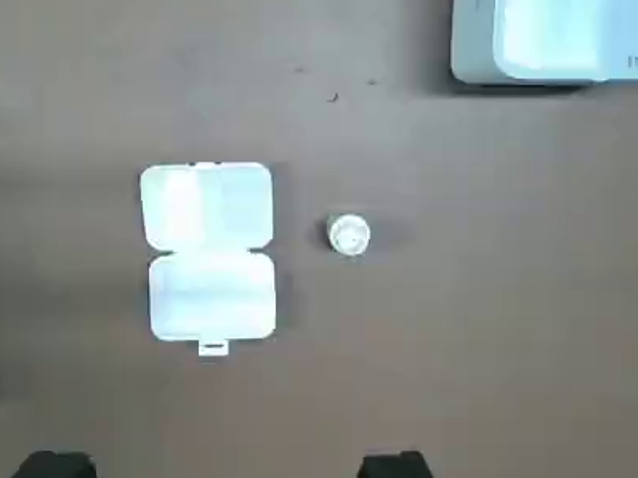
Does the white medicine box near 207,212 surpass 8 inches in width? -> no
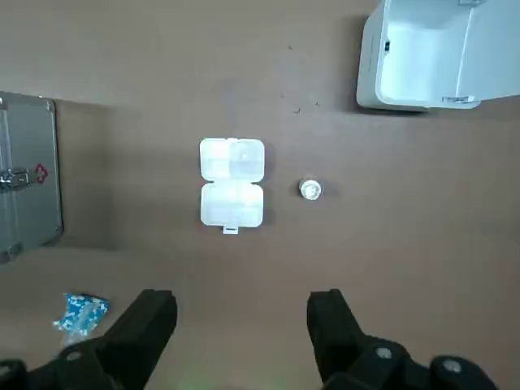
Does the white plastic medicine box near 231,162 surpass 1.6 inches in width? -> yes
